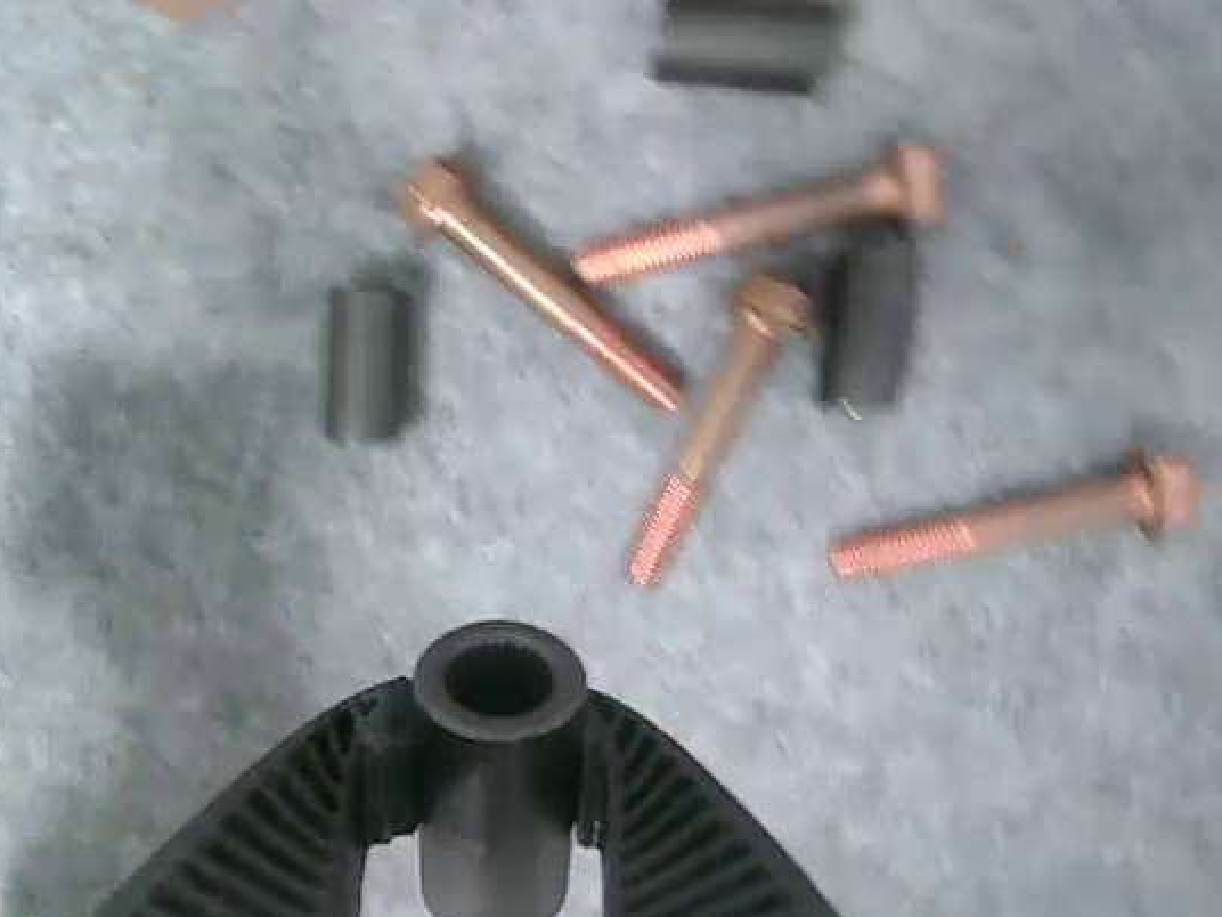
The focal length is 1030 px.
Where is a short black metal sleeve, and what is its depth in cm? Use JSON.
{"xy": [500, 690], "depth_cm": 12.7}
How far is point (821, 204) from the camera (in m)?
0.21
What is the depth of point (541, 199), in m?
0.23
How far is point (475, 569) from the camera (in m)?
0.25
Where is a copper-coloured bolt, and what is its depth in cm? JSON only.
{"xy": [438, 204], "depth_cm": 21.2}
